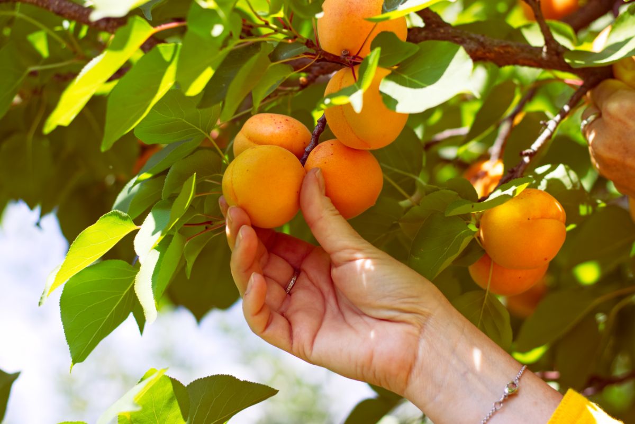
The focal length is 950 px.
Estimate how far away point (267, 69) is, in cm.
55.2
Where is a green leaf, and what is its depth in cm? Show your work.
Pixel: (98, 72)
Edges: (44, 131), (145, 21)
Size in the image = sqrt((145 - 44)^2 + (131 - 21)^2) = 149 px
Actual size ≈ 7.7 cm
Depth = focal length * actual size / size in the image = 950 * 7.7 / 149 = 49.1 cm
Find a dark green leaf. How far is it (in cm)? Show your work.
Pixel: (139, 91)
Edges: (101, 149), (175, 44)
Size in the image = sqrt((175 - 101)^2 + (149 - 44)^2) = 128 px
Actual size ≈ 6.7 cm
Depth = focal length * actual size / size in the image = 950 * 6.7 / 128 = 49.7 cm
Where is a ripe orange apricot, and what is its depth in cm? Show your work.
Pixel: (524, 230)
Edges: (485, 249), (564, 210)
Size in the image = sqrt((564 - 485)^2 + (249 - 210)^2) = 88 px
Actual size ≈ 5.6 cm
Depth = focal length * actual size / size in the image = 950 * 5.6 / 88 = 60.5 cm
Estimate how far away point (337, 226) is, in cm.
58.9
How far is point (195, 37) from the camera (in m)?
0.486
